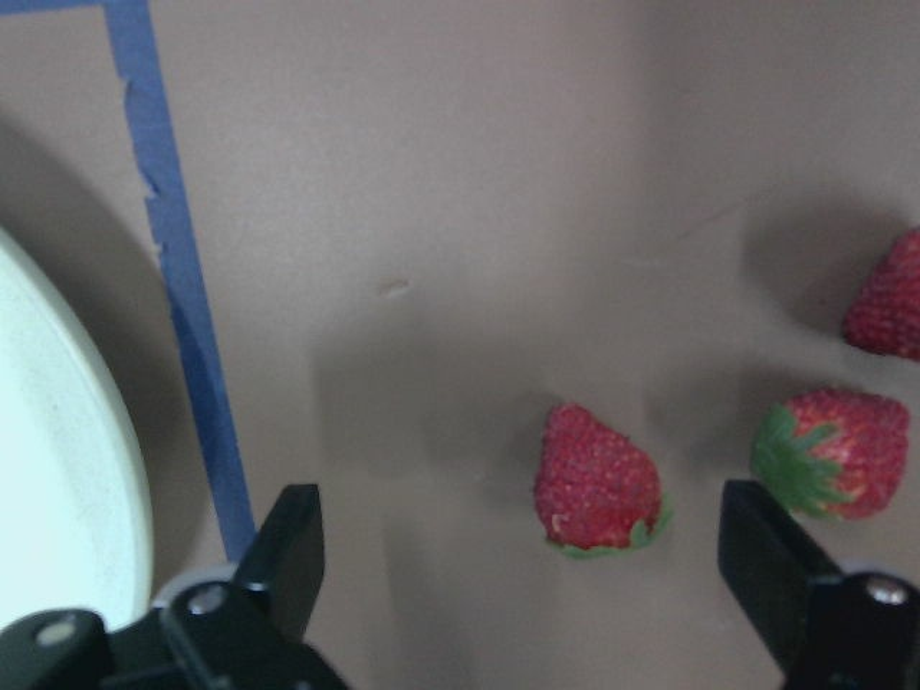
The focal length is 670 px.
If the photo were rotated 360 degrees, which side would the strawberry near (828, 456) end up on, right or left?
Answer: right
Which image half, left or right, should the arm drop a lid in so it is on the other side from the strawberry near (828, 456)?
Answer: left
